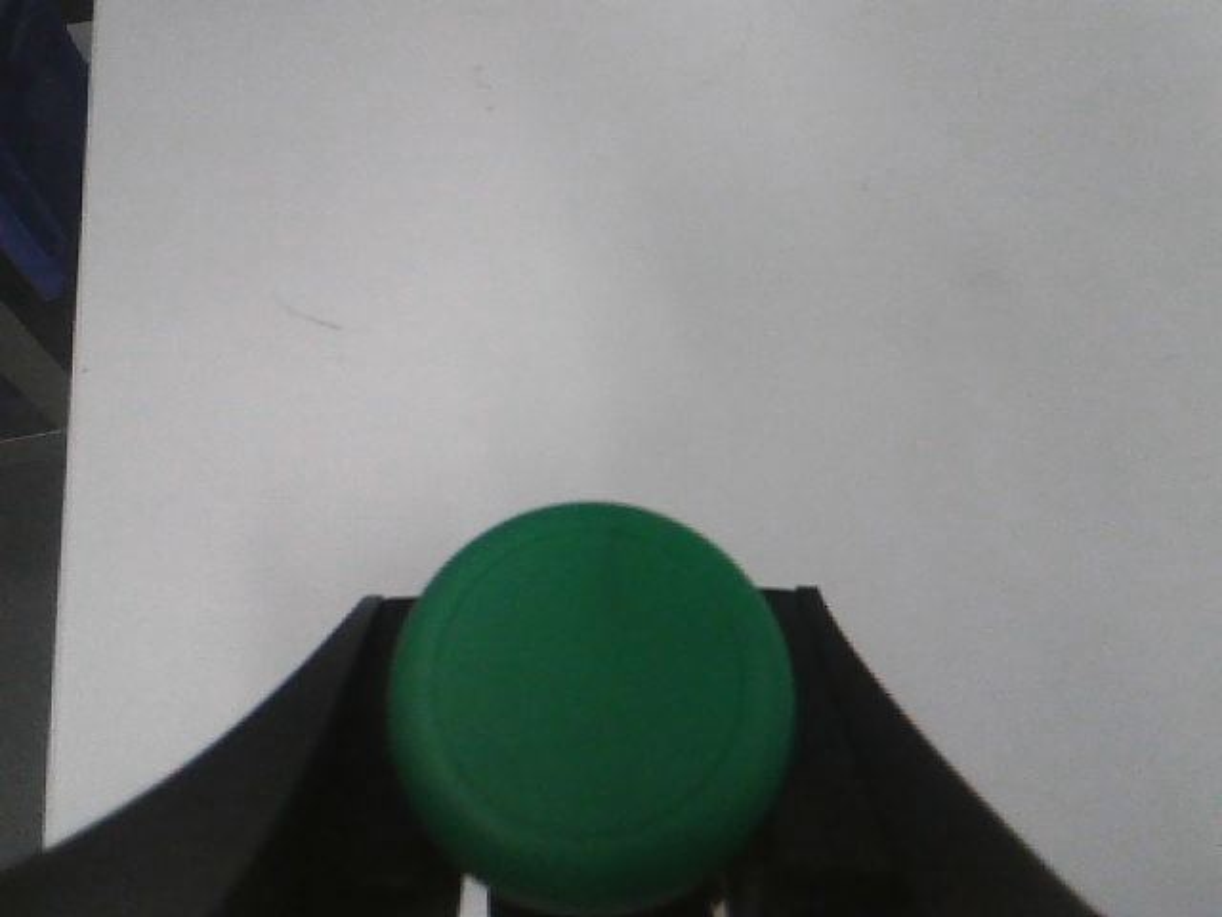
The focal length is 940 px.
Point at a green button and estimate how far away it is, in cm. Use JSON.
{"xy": [592, 682], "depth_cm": 8.2}
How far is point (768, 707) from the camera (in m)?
0.082
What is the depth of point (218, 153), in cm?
22.3
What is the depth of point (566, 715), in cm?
8.0
